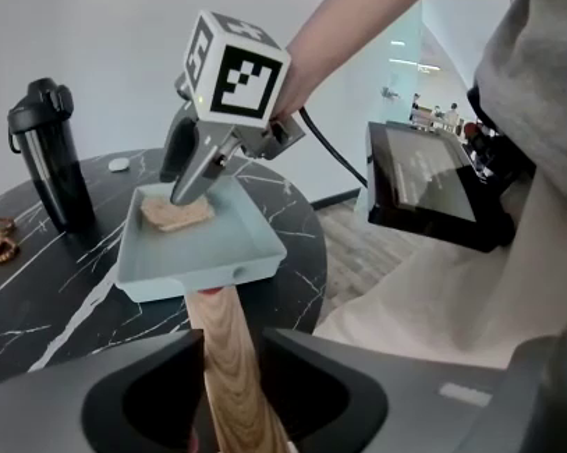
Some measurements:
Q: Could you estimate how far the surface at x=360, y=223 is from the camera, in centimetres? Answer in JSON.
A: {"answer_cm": 170}
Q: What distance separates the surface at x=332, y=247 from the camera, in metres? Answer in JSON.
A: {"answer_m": 1.40}
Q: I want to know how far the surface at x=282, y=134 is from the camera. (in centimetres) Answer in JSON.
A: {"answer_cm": 25}
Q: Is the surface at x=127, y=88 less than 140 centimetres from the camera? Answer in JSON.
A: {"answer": true}
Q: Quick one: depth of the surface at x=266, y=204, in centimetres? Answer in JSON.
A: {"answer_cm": 35}
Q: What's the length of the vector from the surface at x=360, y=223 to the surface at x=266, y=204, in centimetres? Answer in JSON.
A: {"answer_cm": 150}
